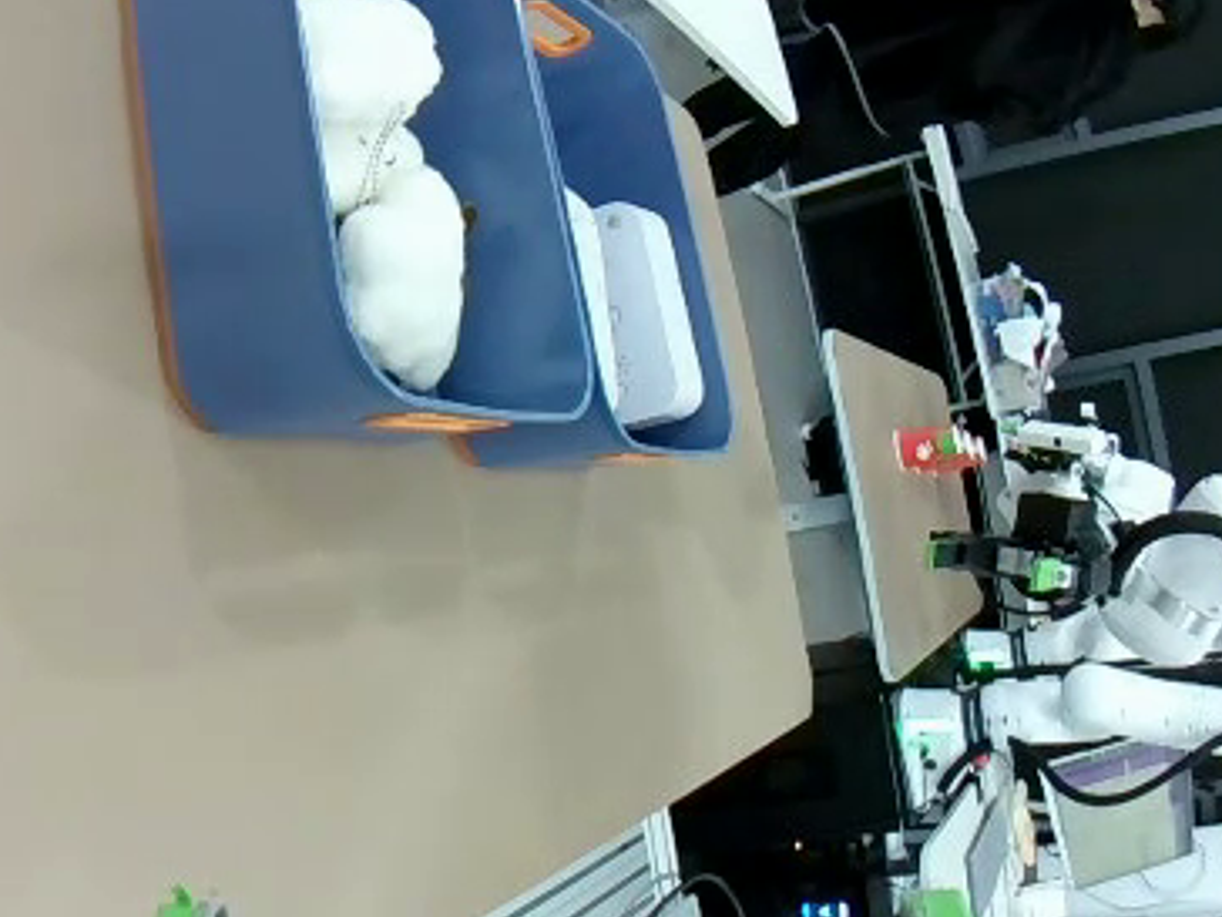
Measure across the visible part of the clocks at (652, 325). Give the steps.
Physical size ≈ 13.4 cm
Edge pixels: (640, 206), (662, 420)
Apparent size = √((662 − 640)² + (420 − 206)²) = 215 px
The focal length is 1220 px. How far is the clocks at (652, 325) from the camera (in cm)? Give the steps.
Distance from the camera = focal length × physical size / apparent size = 1220 × 13.4 / 215 = 76.0 cm
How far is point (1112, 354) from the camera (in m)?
4.451
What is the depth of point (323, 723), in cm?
51.7
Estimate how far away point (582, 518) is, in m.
0.760
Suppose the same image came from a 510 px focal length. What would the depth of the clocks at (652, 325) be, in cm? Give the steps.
Distance from the camera = focal length × physical size / apparent size = 510 × 13.4 / 215 = 31.8 cm
